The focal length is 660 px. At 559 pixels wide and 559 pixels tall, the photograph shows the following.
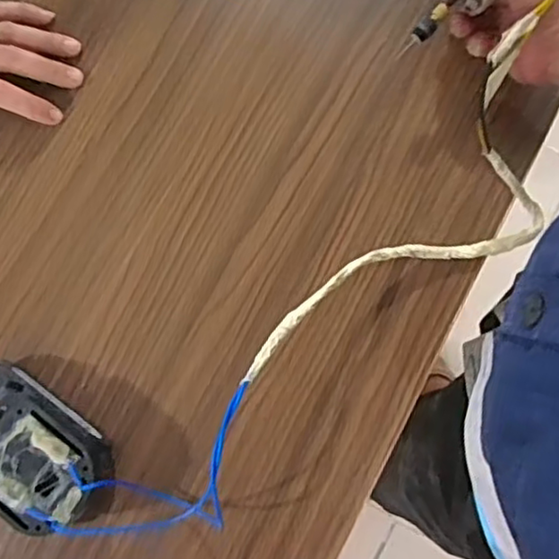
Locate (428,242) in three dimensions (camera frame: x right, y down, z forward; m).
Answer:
(0.115, -0.029, 0.517)

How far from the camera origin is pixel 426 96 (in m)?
0.537

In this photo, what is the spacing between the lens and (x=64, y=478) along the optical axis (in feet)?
1.466

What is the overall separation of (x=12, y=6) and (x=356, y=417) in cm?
43.2

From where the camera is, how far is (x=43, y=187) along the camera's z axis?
53.0cm

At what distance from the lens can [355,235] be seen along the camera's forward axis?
0.520m

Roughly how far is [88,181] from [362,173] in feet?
0.721

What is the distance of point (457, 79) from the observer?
535 mm

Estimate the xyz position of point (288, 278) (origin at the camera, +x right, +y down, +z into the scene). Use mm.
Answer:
(7, -1, 516)

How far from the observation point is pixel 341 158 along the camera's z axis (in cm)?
53.1

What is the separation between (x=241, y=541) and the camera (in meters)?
0.486

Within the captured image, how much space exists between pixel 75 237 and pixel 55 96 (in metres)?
0.120

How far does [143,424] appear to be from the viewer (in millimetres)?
500

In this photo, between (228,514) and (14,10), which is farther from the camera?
(14,10)

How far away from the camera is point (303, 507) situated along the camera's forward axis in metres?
0.491

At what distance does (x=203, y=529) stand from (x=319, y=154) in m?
0.298

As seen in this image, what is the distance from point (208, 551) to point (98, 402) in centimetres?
13.5

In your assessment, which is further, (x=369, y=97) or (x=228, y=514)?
(x=369, y=97)

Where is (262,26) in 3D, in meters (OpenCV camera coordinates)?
(-0.014, -0.208, 0.538)

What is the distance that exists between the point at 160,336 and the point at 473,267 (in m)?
0.246
